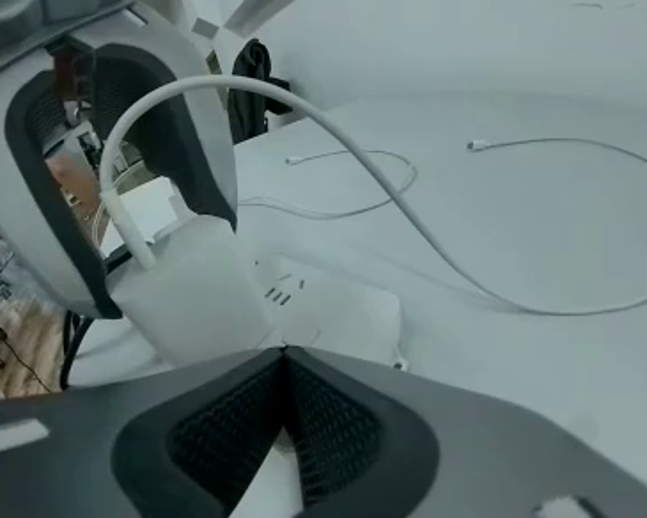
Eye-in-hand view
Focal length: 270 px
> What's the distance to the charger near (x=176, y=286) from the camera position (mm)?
90 mm.
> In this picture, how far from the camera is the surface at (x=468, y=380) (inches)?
5.0 in.
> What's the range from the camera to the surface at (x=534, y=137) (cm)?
32.4 cm.
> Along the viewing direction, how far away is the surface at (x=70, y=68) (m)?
0.069 m.
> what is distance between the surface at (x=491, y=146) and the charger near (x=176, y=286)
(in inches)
16.3 in.
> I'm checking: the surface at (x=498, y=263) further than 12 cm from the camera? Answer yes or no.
Yes.
